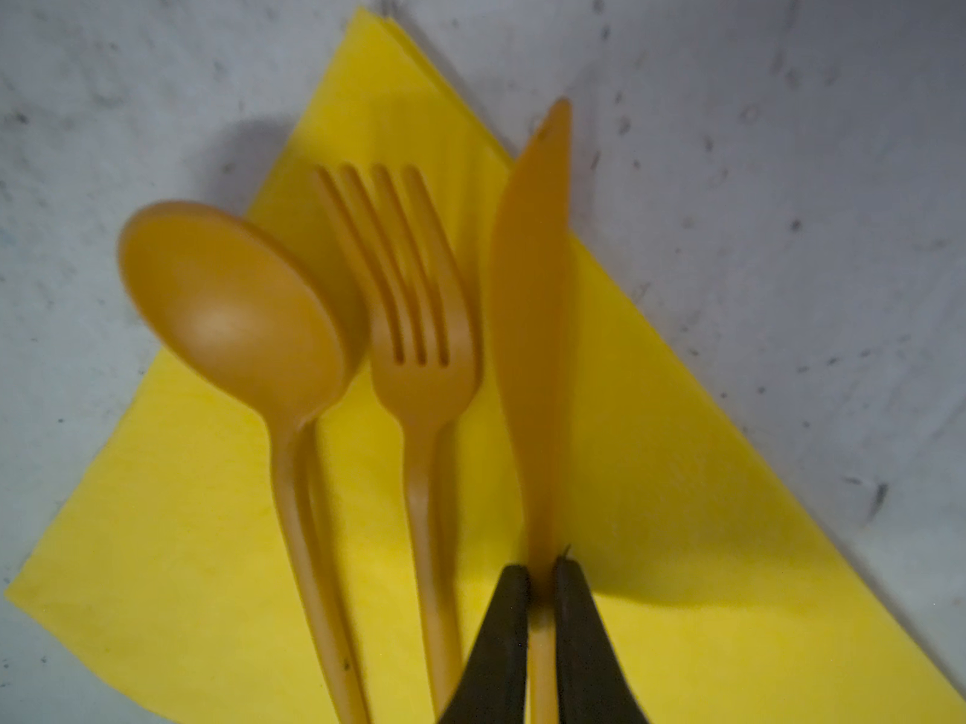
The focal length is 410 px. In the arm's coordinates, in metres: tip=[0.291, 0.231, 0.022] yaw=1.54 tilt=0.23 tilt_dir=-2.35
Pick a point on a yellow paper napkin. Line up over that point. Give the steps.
Yellow paper napkin: pixel (751, 631)
Spot straight below the gripper: (534, 567)
Offset right in the image ≈ 0.051 m
Offset up in the image ≈ -0.010 m
Image right, in the arm's axes = (cos(yaw), sin(yaw)) = (cos(1.54), sin(1.54)) = (0.031, 1.000)
Image up, in the arm's axes = (-sin(yaw), cos(yaw)) = (-1.000, 0.031)
Move = offset right × image right + offset up × image up = 0.051 × (0.031, 1.000) + (-0.010) × (-1.000, 0.031) = (0.012, 0.051) m
New position = tip + move = (0.291, 0.231) + (0.012, 0.051) = (0.303, 0.282) m
Distance to move = √(0.012² + 0.051²) = 0.052 m
Lined up before moving (within 0.02 m)? 0.052 ≥ 0.02, so no
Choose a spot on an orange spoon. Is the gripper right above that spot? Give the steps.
Orange spoon: pixel (232, 305)
Spot straight below the gripper: (534, 567)
Offset right in the image ≈ -0.054 m
Offset up in the image ≈ 0.060 m
Image right, in the arm's axes = (cos(yaw), sin(yaw)) = (cos(1.54), sin(1.54)) = (0.031, 1.000)
Image up, in the arm's axes = (-sin(yaw), cos(yaw)) = (-1.000, 0.031)
Move = offset right × image right + offset up × image up = -0.054 × (0.031, 1.000) + 0.060 × (-1.000, 0.031) = (-0.062, -0.052) m
New position = tip + move = (0.291, 0.231) + (-0.062, -0.052) = (0.229, 0.179) m
Distance to move = √((-0.062)² + (-0.052)²) = 0.081 m
Lined up (within 0.02 m)? 0.081 ≥ 0.02, so no
